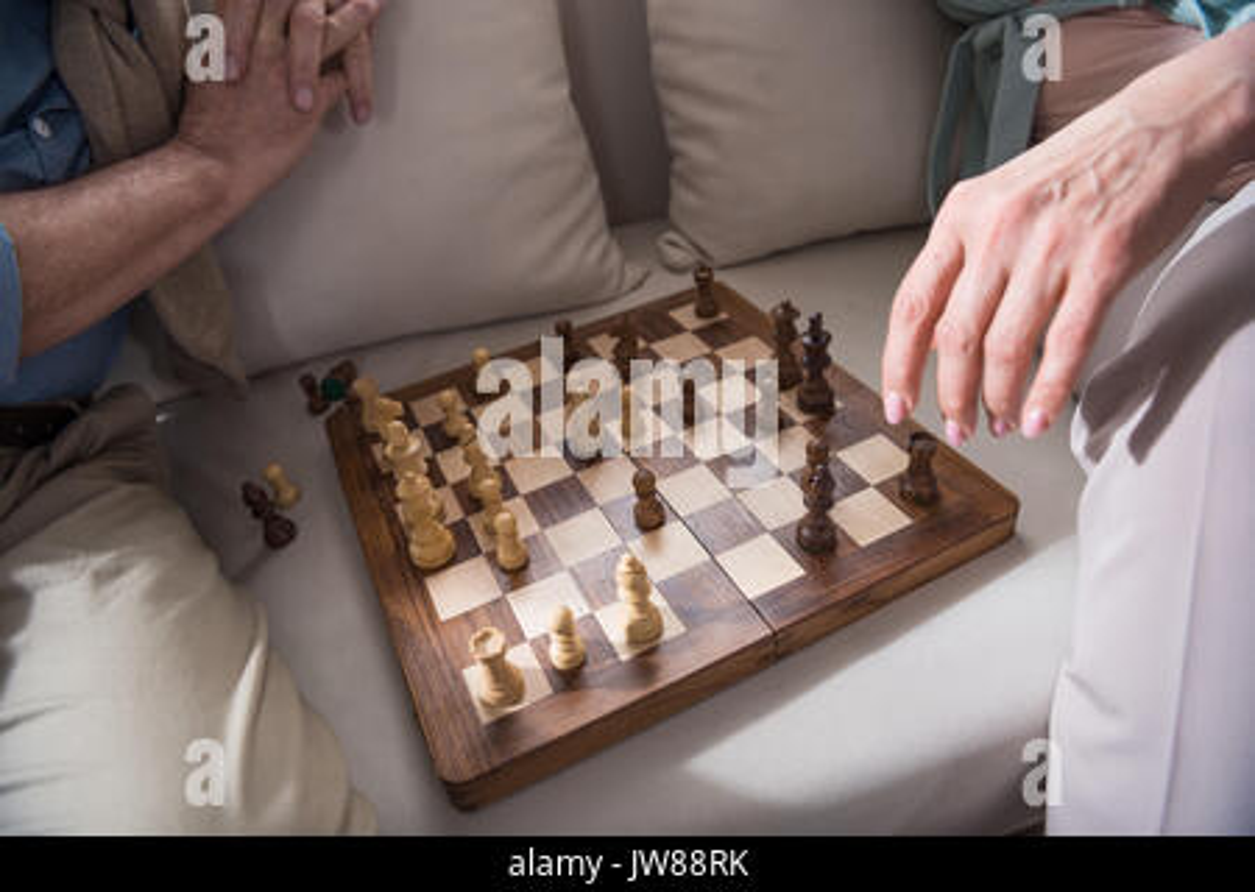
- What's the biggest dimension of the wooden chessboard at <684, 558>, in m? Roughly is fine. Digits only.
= 0.34
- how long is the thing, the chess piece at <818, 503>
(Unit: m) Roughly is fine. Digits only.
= 0.06
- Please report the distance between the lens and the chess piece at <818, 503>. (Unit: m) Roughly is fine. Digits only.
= 0.60
